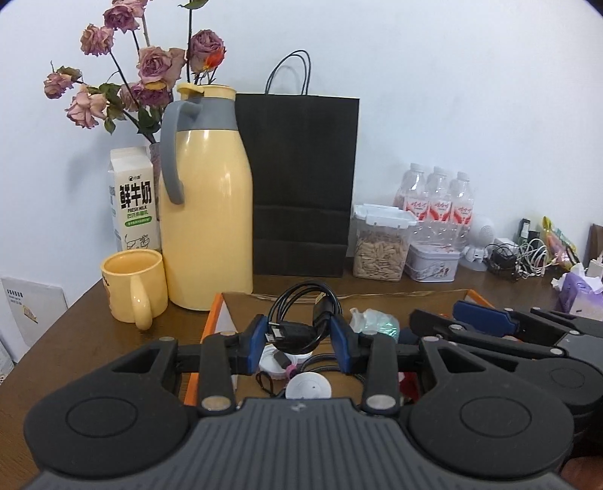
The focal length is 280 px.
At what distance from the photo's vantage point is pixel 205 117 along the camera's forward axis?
1.043 ft

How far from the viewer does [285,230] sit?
1.637ft

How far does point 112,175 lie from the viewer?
38.1 centimetres

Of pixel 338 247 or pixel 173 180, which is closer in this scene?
pixel 173 180

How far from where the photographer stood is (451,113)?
532mm

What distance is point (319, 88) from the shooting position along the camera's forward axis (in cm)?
51.3

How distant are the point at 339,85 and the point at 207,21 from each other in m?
0.337

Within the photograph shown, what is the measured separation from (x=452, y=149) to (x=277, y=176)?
421 millimetres

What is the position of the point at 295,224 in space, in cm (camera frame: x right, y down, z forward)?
(-0.8, -4.8, 49.6)

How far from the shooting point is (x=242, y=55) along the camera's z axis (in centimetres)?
47.8

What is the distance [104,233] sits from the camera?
23.32 inches

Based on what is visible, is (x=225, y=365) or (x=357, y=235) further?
(x=357, y=235)

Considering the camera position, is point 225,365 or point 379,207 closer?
point 225,365

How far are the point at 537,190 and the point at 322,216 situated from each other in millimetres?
684

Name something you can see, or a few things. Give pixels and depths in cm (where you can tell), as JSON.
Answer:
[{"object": "yellow thermos jug", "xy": [205, 211], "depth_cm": 33.9}, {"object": "coiled black USB cable", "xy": [301, 320]}]

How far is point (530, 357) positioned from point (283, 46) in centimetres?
63.2

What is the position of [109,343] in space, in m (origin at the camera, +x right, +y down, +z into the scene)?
(-0.243, 0.117, 0.284)

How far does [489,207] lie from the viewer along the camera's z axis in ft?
2.006
